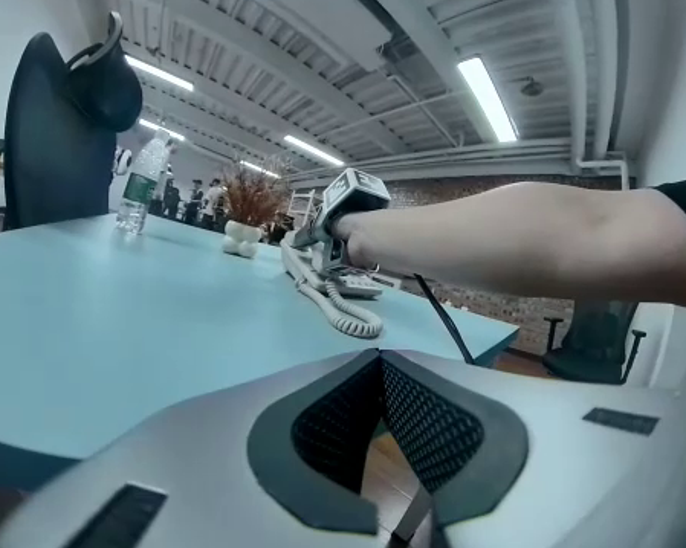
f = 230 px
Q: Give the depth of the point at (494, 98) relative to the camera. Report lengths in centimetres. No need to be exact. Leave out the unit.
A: 138
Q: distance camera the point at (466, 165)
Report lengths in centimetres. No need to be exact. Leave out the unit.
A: 289
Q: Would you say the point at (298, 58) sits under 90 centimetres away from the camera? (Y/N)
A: N
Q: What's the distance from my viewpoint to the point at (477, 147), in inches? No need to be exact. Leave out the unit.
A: 95
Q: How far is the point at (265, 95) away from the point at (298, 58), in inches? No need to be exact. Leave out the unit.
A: 48
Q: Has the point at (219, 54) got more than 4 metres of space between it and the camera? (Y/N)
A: N
